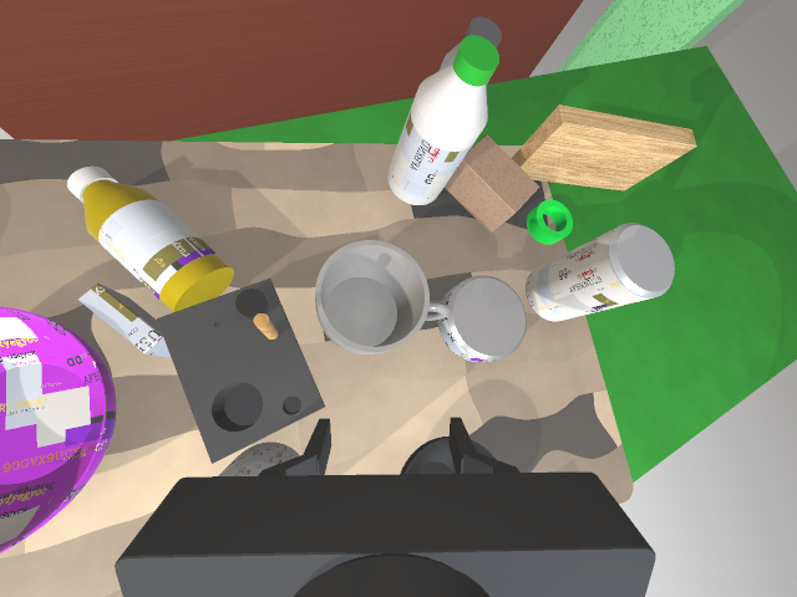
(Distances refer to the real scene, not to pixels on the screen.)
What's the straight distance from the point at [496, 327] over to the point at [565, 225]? 16.9 centimeters
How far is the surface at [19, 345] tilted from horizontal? 44°
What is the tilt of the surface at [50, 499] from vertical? 40°
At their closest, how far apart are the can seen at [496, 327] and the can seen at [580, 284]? 2.8 centimeters
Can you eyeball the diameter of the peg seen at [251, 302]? 2.1 centimeters
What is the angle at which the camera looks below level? 70°
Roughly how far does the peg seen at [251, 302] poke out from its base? 1.2 centimeters
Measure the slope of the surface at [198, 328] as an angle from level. 0°
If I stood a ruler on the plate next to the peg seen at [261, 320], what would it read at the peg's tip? 5.8 centimeters
